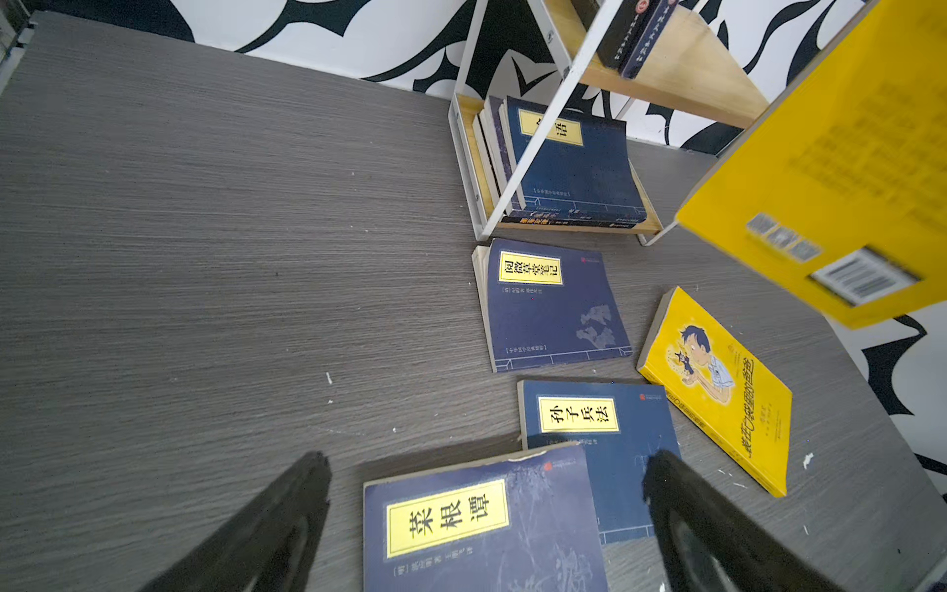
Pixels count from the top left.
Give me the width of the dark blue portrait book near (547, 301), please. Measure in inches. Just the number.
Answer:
5
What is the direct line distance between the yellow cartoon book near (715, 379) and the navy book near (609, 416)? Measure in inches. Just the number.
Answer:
7
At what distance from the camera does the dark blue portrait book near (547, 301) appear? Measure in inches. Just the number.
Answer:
15
